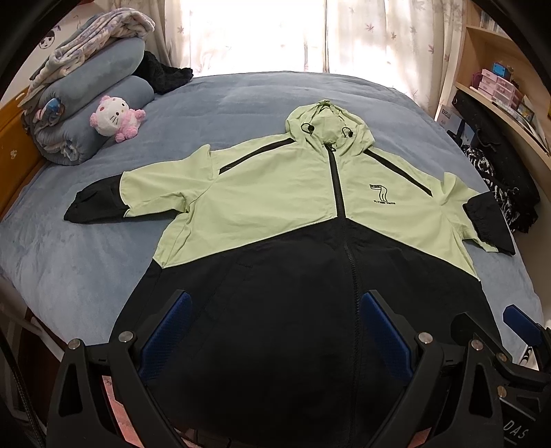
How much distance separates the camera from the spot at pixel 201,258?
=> 11 inches
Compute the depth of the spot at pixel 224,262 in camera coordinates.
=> 11 inches
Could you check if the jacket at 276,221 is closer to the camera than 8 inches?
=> no
